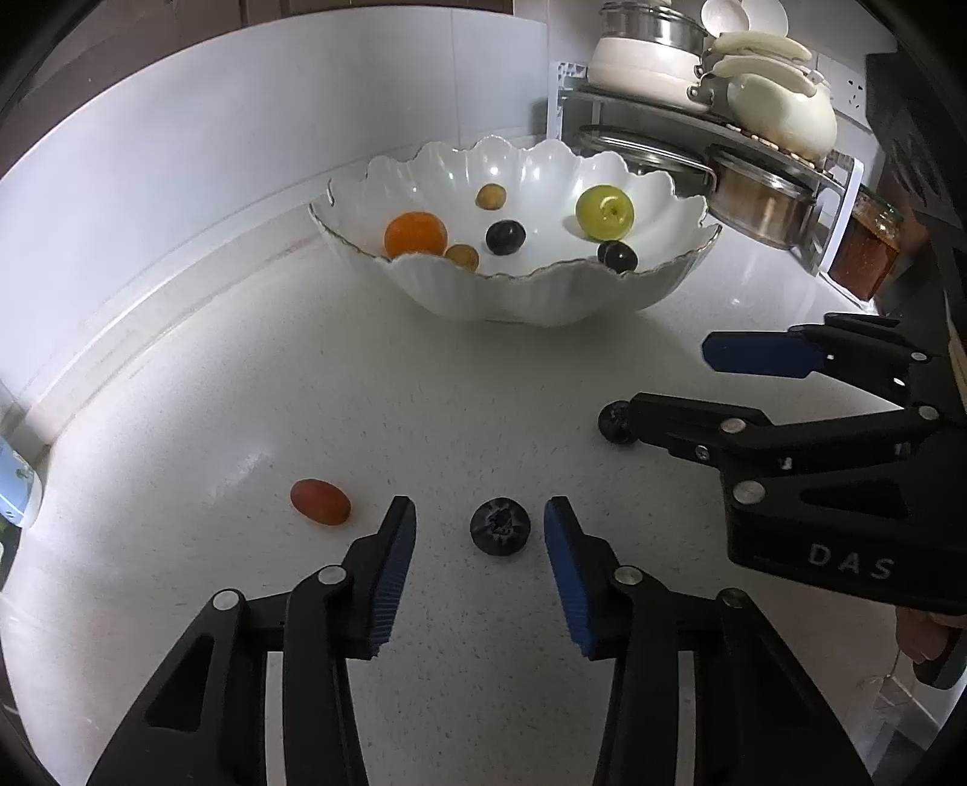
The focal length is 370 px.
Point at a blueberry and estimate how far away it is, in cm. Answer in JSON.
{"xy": [500, 525], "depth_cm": 13.0}
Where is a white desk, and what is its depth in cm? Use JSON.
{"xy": [242, 375], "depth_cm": 20.3}
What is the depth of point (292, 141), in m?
0.25
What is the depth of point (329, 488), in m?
0.14
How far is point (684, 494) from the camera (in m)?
0.15
